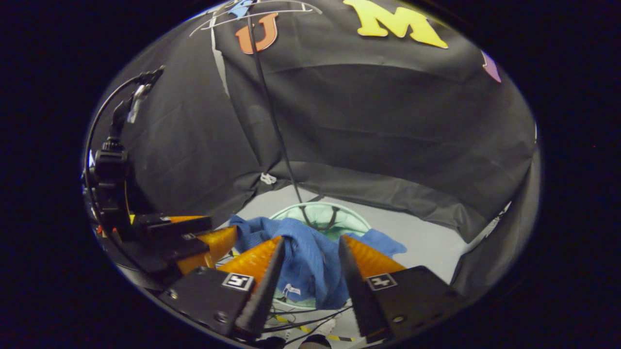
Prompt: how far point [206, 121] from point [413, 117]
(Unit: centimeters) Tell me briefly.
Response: Roughly 106.2 centimetres.

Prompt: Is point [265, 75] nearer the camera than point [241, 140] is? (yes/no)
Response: yes

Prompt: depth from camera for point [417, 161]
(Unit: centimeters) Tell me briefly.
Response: 57.6 centimetres.

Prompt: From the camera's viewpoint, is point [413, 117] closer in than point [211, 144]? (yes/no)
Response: yes

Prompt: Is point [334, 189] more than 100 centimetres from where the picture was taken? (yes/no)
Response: no

